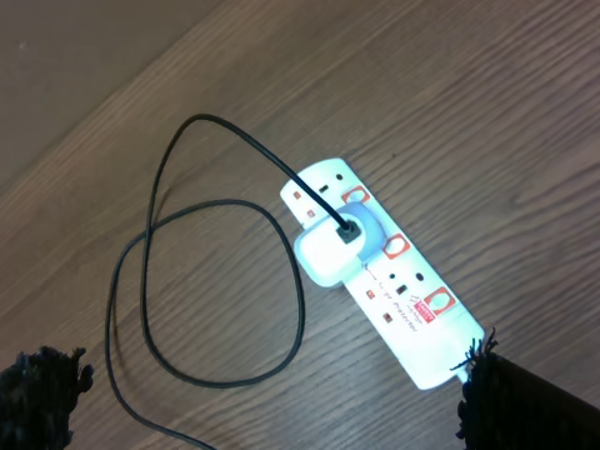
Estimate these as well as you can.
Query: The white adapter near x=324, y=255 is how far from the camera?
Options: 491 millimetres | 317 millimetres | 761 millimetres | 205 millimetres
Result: 317 millimetres
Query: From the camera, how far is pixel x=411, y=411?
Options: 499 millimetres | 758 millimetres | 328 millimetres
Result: 328 millimetres
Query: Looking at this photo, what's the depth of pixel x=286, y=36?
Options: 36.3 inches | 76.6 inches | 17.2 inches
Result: 17.2 inches
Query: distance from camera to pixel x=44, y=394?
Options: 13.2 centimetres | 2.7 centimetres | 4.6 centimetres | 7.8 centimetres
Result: 7.8 centimetres
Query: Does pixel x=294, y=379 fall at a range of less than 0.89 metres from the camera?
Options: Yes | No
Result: Yes
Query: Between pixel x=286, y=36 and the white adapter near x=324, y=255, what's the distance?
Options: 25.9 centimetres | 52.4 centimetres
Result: 25.9 centimetres
